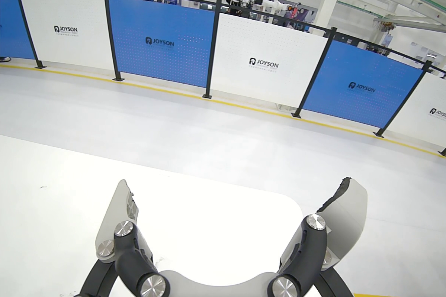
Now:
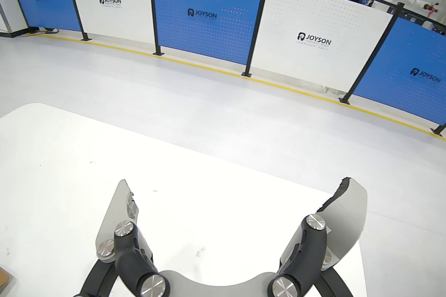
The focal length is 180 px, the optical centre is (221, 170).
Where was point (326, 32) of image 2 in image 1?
[274, 57]
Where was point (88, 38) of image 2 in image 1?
[43, 65]
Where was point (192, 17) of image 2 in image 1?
[150, 45]
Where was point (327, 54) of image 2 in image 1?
[276, 75]
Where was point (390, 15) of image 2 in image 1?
[326, 38]
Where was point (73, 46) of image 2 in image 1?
[27, 74]
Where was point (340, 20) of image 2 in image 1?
[284, 46]
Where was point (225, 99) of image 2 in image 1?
[188, 119]
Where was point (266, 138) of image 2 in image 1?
[230, 153]
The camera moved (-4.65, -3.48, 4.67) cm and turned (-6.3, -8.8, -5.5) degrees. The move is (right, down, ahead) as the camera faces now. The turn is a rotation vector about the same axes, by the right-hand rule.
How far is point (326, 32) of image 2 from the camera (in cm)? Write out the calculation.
In image 1: (274, 57)
Lens distortion: too large to triangulate
Estimated depth: about 177.9 cm
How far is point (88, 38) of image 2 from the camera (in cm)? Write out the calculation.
In image 1: (43, 65)
Lens distortion: too large to triangulate
Estimated depth: about 272.3 cm
